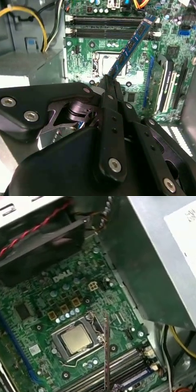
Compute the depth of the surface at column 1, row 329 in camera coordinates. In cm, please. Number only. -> 28.0
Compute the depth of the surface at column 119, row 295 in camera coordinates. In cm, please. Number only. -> 32.7
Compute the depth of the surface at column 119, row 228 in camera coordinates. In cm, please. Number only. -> 23.9
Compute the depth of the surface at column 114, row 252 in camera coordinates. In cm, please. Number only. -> 30.3
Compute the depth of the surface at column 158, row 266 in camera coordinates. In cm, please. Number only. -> 19.9
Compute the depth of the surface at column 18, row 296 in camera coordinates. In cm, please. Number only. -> 31.2
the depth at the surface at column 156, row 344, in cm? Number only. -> 33.6
